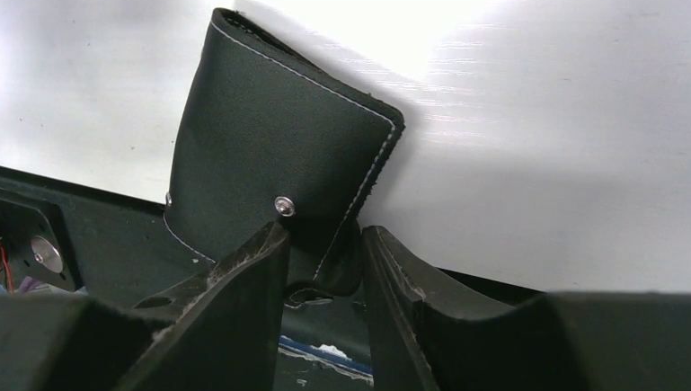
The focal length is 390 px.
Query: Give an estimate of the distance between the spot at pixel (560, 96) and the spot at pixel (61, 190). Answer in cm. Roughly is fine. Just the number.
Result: 27
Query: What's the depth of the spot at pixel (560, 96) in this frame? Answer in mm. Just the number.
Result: 113
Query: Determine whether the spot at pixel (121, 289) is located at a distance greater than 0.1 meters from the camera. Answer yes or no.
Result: yes
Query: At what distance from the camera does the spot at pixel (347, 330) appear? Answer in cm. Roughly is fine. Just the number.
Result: 19
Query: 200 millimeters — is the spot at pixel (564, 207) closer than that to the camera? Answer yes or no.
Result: yes
